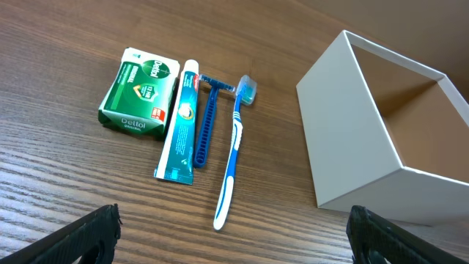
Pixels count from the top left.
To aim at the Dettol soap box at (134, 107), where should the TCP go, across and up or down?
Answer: Left by 87 mm; up by 1 mm.
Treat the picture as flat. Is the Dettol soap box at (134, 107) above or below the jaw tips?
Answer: Above.
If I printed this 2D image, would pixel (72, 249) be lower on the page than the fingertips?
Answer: Yes.
